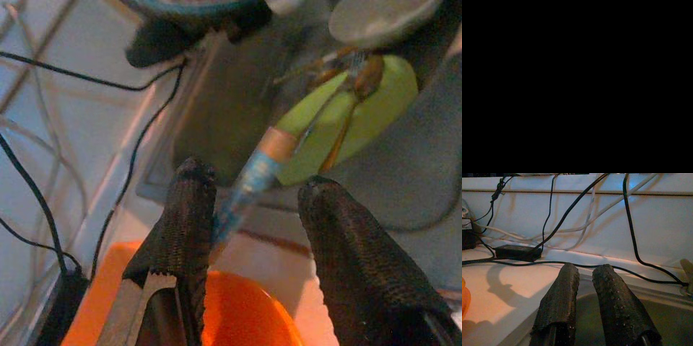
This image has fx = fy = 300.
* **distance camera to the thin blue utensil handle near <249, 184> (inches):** 3.8
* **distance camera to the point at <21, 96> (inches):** 15.4
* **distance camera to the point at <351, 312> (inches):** 2.5
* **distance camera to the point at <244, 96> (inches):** 19.2
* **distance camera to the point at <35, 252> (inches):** 16.4
